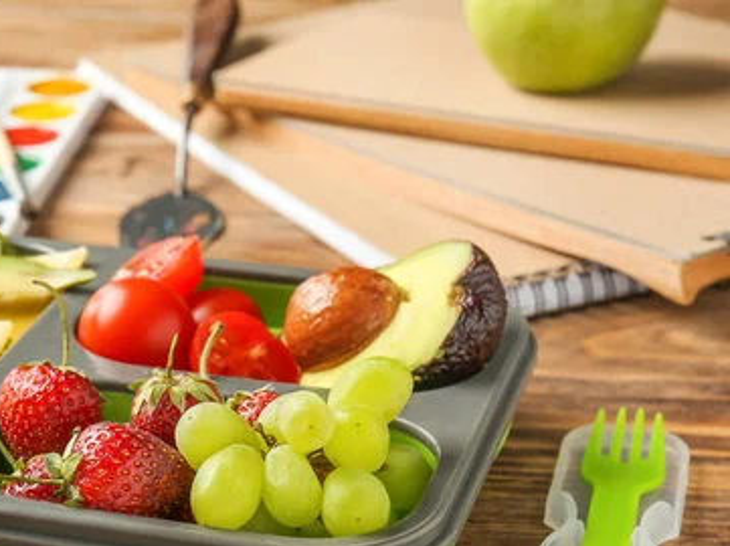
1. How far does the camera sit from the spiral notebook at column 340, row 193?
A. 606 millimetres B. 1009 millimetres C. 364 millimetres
B
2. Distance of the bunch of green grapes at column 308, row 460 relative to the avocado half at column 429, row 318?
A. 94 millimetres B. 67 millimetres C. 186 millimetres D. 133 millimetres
A
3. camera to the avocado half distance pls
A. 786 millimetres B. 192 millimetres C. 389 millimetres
A
